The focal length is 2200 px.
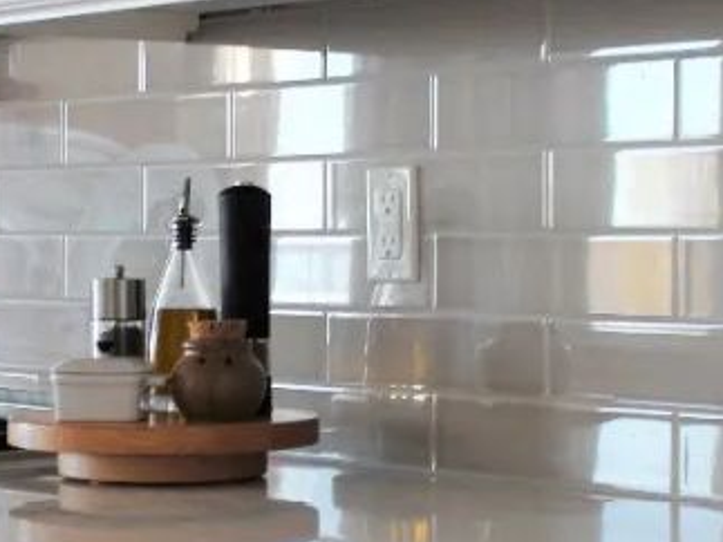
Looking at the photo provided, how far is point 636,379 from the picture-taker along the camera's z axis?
2.07 metres

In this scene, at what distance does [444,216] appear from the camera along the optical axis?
88.0 inches

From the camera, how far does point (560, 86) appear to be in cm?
212

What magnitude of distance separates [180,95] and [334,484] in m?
0.59

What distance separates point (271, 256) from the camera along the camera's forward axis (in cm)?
239

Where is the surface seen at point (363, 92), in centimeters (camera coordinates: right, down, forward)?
(0, -18, 230)

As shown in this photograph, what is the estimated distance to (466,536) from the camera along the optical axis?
1.77 meters

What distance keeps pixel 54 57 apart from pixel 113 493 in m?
0.81

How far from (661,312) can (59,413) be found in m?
0.58

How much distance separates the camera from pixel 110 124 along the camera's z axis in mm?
2600

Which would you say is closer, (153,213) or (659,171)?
(659,171)

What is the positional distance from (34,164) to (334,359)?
57 cm

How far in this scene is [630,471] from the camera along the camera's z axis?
6.80 feet

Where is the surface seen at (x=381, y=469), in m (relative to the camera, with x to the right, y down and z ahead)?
(0.02, 0.20, 2.27)

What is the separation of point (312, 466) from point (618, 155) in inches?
18.4

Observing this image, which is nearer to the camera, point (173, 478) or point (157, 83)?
point (173, 478)

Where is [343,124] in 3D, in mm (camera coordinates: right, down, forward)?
(-19, -154, 2318)

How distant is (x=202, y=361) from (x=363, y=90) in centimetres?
36

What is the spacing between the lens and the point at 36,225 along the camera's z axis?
2701mm

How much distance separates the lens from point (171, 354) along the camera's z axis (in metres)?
2.23

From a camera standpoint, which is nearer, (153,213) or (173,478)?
(173,478)
